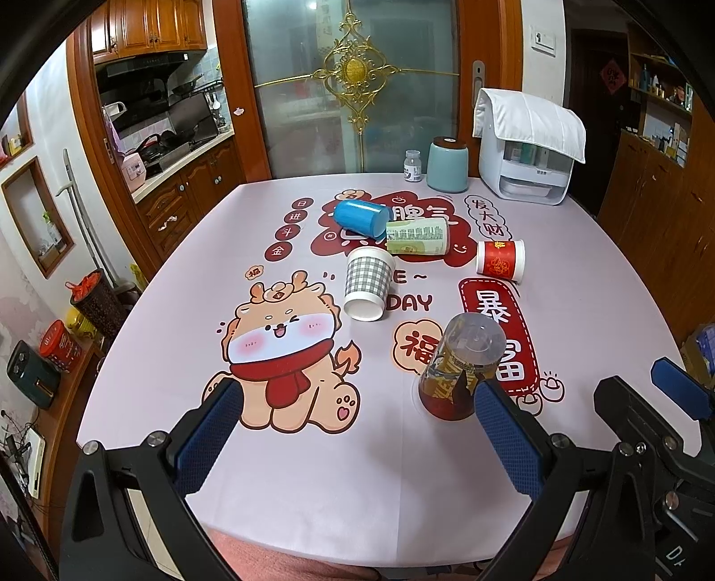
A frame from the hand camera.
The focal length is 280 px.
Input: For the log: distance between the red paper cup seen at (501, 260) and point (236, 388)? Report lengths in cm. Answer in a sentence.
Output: The distance of the red paper cup seen at (501, 260) from point (236, 388) is about 41.1cm.
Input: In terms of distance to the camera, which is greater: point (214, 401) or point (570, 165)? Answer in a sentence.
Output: Between point (570, 165) and point (214, 401), the one that lies farther from the camera is point (570, 165).
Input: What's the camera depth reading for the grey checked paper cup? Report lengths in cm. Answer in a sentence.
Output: Seen from the camera, the grey checked paper cup lies at a depth of 35.6cm.
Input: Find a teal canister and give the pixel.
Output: (448, 164)
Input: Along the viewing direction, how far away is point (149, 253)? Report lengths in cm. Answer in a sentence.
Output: The z-distance from the camera to point (149, 253) is 111.5cm.
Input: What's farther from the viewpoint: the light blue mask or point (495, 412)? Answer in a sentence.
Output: The camera can't see the light blue mask from here.
